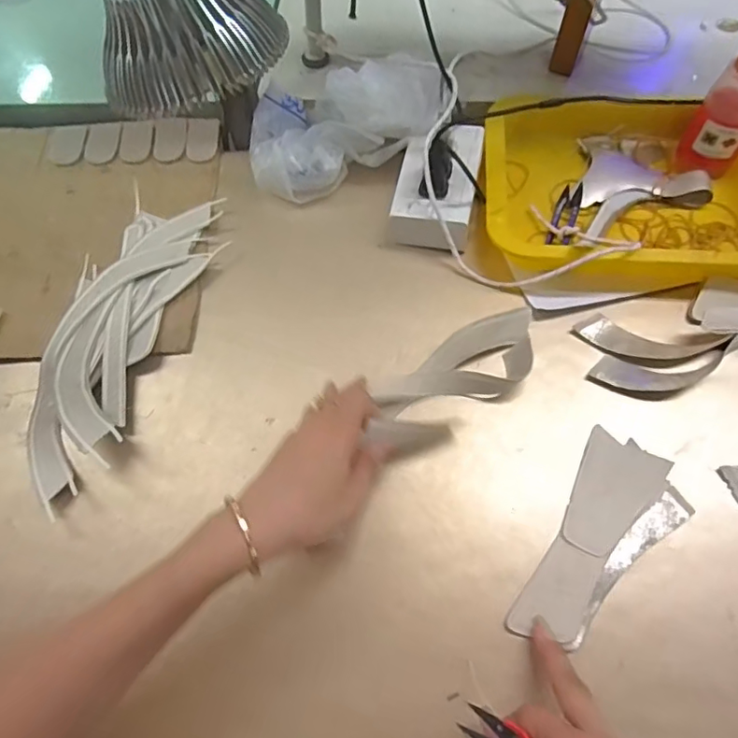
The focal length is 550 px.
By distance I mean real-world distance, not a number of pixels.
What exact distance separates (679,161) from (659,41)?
0.478 ft

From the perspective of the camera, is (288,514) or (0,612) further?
(0,612)

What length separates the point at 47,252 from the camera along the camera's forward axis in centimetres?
50.8

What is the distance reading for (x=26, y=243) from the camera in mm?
514

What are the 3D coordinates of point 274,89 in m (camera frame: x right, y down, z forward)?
(-0.090, -0.266, 0.525)

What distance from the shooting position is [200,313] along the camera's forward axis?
480 millimetres

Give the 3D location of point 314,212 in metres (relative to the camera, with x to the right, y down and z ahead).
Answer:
(-0.052, -0.150, 0.527)

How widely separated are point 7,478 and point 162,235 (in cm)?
24.0

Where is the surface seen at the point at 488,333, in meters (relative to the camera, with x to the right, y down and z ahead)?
(0.095, -0.029, 0.438)

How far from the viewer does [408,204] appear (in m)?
0.483

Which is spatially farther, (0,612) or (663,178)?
(663,178)

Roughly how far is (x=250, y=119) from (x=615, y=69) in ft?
1.222

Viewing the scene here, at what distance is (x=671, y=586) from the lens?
36.8 cm

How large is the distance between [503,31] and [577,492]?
0.487 metres

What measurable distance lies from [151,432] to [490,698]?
1.003ft

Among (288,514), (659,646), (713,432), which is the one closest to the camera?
(288,514)

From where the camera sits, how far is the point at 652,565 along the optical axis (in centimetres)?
37.4

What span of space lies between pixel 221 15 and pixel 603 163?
41.0 cm

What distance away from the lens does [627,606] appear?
0.362m

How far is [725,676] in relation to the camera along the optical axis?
343 millimetres

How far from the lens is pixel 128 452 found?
428 millimetres

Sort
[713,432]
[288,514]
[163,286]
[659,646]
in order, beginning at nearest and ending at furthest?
[288,514] → [659,646] → [713,432] → [163,286]

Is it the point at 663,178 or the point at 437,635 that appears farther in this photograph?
the point at 663,178
